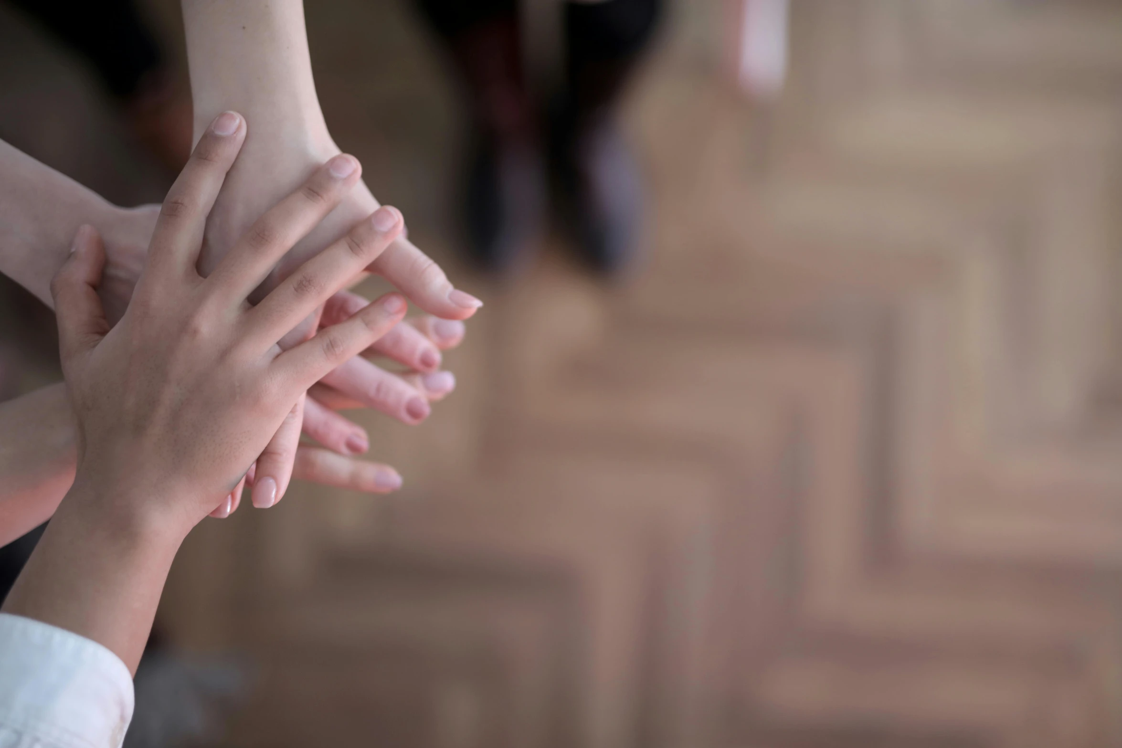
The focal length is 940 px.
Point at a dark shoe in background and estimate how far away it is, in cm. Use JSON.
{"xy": [598, 193], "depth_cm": 109.5}
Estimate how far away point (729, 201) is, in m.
1.12
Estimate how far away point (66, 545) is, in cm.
47.6
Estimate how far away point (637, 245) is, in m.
1.11
